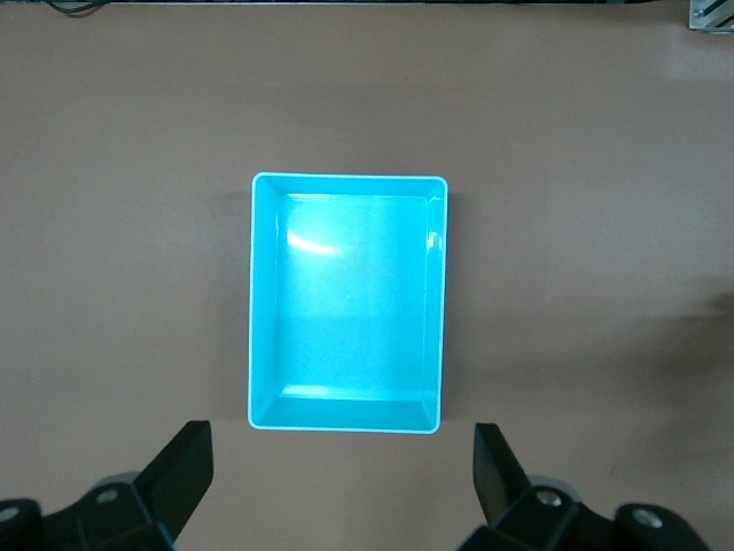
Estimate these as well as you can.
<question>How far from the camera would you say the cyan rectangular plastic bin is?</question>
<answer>around 65.1 cm</answer>
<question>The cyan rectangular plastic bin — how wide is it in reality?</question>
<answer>around 24.6 cm</answer>
